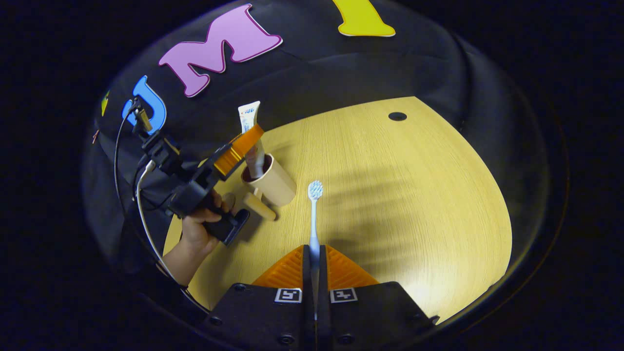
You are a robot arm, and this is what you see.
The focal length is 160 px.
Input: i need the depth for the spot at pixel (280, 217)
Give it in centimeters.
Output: approx. 30.7cm
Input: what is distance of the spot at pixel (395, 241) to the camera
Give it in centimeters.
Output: approx. 19.6cm
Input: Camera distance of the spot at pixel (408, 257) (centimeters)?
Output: approx. 17.1cm
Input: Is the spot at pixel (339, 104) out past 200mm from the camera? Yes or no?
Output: yes
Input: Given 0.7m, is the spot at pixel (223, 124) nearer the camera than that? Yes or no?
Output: yes
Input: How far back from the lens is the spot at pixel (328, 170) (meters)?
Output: approx. 0.335m
